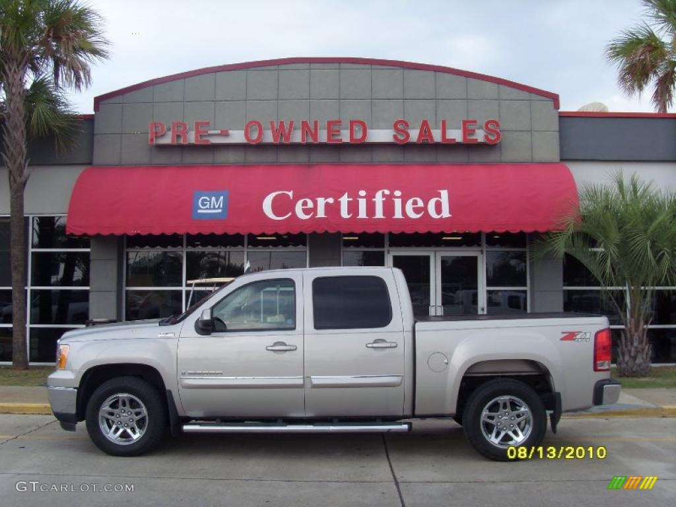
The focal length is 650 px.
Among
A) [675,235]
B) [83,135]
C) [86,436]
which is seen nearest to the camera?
[86,436]

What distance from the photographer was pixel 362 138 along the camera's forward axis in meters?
13.5

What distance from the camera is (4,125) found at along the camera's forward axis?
13.5 metres

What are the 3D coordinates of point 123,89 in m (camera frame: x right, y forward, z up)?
(-4.57, 13.91, 3.50)

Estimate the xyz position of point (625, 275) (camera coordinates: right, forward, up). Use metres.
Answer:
(5.16, 11.70, -0.40)

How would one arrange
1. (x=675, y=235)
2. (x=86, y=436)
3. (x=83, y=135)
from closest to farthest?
(x=86, y=436)
(x=675, y=235)
(x=83, y=135)

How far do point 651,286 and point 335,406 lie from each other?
784 centimetres

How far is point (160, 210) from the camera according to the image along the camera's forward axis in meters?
12.6

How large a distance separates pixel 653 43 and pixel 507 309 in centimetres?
626

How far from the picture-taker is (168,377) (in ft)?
21.9

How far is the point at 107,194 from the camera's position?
12906 mm

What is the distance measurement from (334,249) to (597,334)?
7.56 metres

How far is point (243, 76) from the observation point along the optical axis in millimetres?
13883

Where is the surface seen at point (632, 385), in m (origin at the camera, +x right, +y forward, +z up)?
(5.03, 11.11, -2.25)

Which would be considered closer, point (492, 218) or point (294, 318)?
point (294, 318)

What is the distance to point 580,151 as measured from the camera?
13.8 metres

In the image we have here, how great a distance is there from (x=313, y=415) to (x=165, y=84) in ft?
31.6

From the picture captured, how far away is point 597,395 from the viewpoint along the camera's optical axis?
6.64m

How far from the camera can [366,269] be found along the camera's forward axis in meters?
6.98

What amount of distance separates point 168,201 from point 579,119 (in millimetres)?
8735

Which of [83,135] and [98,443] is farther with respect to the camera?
[83,135]

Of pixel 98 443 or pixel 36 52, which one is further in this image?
pixel 36 52

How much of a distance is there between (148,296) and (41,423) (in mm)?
5364
